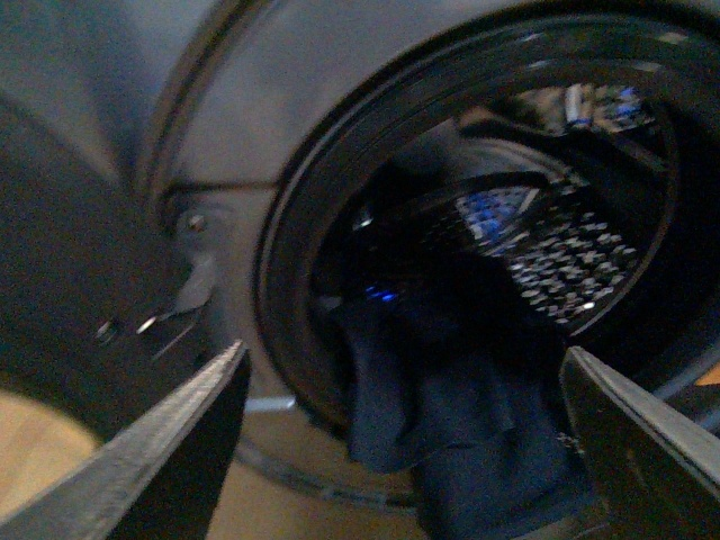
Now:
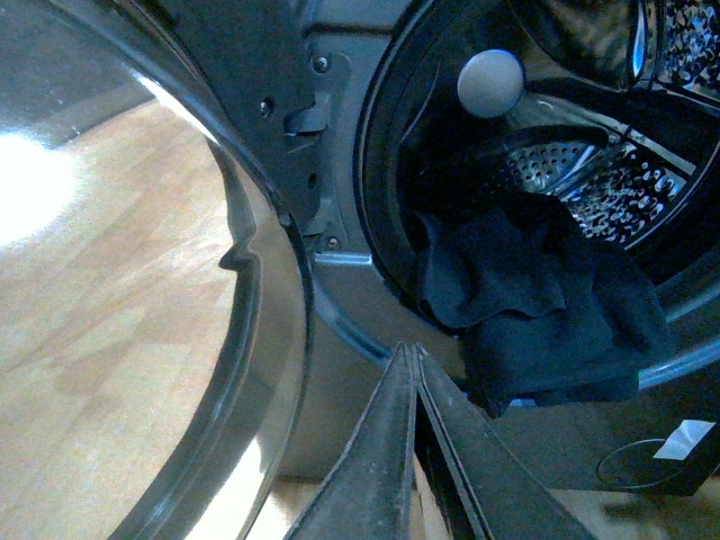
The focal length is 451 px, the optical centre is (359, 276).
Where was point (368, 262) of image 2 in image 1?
[290, 404]
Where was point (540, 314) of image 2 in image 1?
[488, 440]
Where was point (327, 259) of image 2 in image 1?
hidden
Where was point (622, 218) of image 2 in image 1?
[569, 276]
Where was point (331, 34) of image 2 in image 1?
[202, 193]
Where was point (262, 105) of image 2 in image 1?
[103, 329]
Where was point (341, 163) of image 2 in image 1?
[240, 317]
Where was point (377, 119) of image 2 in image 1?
[276, 272]
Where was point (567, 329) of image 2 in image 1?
[518, 454]
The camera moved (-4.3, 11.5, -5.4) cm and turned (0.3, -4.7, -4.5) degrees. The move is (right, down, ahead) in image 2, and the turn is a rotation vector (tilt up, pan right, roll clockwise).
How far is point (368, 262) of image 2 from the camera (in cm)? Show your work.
Same point in image 1: (290, 404)
Lens distortion: small
Corrected for the turn = (290, 404) rotated by (-0.3, 4.7, 4.5) degrees = (318, 401)
Parallax in y = 401 - 262 = 139 px
Pixels from centre = 401 - 276 = 125 px
Depth = (focal length * move down - pixels from centre * move ahead) / parallax = (451 * 11.5 - 125 * (-5.4)) / 139 = (5186.5 - (-675)) / 139 = 5861.5 / 139 = 42.2 cm
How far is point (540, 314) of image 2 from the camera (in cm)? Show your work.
Same point in image 1: (488, 440)
Lens distortion: small
Corrected for the turn = (488, 440) rotated by (-0.3, 4.7, 4.5) degrees = (515, 458)
Parallax in y = 458 - 314 = 144 px
Pixels from centre = 458 - 276 = 182 px
Depth = (focal length * move down - pixels from centre * move ahead) / parallax = (451 * 11.5 - 182 * (-5.4)) / 144 = (5186.5 - (-982.8)) / 144 = 6169.3 / 144 = 42.8 cm
